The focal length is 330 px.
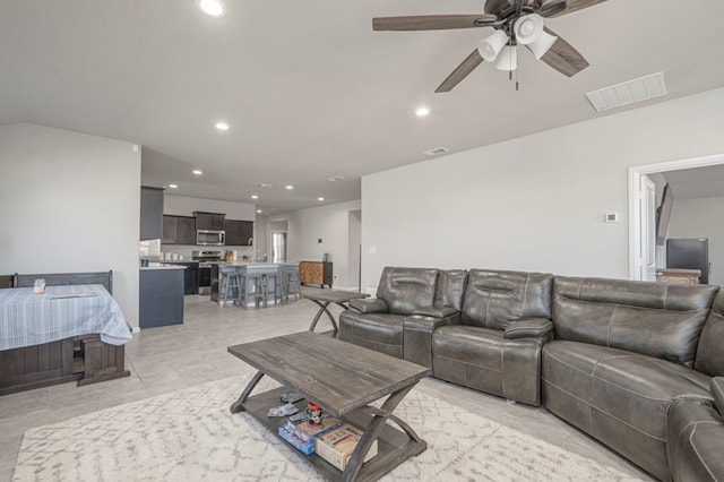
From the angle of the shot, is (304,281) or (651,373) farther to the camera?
(304,281)

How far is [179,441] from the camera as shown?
6.81ft

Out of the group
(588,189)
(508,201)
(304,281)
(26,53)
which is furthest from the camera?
(304,281)

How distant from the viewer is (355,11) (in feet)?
6.64

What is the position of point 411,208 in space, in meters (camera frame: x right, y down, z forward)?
(0.87, -0.57, 5.81)

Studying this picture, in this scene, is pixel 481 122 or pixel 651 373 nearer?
pixel 651 373

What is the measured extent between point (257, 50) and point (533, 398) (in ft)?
11.1

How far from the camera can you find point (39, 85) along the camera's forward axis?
9.74 ft

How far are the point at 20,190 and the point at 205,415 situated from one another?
3767mm

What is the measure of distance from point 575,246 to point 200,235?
903 cm

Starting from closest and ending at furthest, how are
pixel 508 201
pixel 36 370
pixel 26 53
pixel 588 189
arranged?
1. pixel 26 53
2. pixel 36 370
3. pixel 588 189
4. pixel 508 201

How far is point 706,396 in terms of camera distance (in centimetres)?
169

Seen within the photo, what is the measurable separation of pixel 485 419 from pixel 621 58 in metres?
2.93

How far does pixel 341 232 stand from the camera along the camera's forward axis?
10469 millimetres

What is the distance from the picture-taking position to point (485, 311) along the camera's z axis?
11.1 feet

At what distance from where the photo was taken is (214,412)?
8.05 ft

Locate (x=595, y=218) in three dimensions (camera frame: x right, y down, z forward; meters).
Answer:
(2.69, -0.25, 3.80)

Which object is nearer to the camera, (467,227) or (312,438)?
(312,438)

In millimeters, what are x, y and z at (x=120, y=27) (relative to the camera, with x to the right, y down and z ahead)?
(-1596, -1409, 2178)

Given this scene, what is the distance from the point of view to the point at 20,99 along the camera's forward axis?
3244 millimetres

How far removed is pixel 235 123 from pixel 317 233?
25.0ft

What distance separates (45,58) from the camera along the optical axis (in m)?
2.54

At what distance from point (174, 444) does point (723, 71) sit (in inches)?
198
